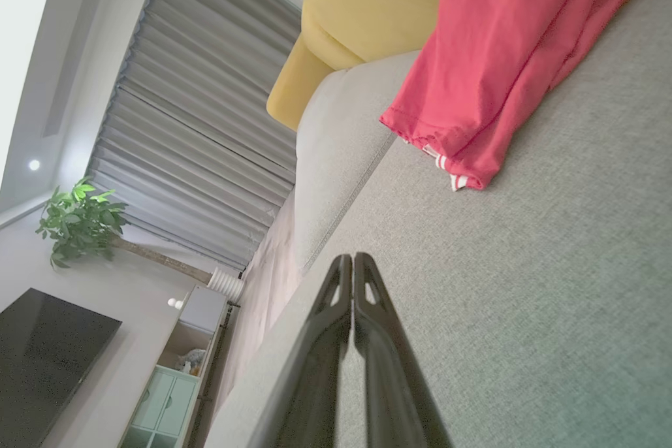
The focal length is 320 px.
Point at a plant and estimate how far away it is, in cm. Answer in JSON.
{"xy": [80, 220], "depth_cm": 279.8}
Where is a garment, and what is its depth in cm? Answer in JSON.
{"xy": [493, 63], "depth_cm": 20.4}
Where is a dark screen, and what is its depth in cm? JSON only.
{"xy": [10, 364], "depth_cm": 188.7}
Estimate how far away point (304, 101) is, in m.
2.663
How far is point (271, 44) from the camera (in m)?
3.201
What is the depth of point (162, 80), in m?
3.197
